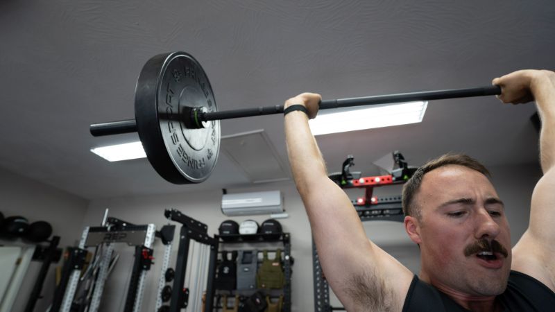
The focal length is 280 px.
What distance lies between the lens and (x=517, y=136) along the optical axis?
8.71ft

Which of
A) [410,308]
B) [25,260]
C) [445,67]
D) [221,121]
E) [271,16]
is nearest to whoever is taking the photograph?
[410,308]

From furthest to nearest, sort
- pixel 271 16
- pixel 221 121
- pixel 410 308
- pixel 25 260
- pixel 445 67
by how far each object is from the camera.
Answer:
pixel 25 260 > pixel 221 121 > pixel 445 67 > pixel 271 16 > pixel 410 308

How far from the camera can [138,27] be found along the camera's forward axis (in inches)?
62.6

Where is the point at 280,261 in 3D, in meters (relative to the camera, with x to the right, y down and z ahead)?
(0.04, 1.23, 3.26)

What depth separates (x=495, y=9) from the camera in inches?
56.8

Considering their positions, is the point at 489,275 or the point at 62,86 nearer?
the point at 489,275

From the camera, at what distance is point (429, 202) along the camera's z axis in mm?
771

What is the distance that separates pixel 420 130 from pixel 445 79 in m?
0.73

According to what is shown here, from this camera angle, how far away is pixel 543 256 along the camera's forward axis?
77cm

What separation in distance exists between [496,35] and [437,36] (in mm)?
324

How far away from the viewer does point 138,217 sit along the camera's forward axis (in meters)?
4.41

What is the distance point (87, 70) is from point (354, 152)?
8.10 ft

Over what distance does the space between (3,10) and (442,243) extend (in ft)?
7.54

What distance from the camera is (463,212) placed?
71 centimetres

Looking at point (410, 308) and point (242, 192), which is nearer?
point (410, 308)

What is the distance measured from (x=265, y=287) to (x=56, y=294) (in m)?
2.41

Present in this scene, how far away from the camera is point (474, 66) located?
5.92 ft

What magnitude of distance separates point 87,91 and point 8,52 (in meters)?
0.47

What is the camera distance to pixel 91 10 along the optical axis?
1.51 metres

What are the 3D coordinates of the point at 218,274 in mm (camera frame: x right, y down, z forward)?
(-705, 1422, 3361)

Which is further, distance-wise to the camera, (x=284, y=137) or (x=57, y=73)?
(x=284, y=137)

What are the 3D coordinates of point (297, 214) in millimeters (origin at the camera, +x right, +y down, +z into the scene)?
(271, 775, 3699)
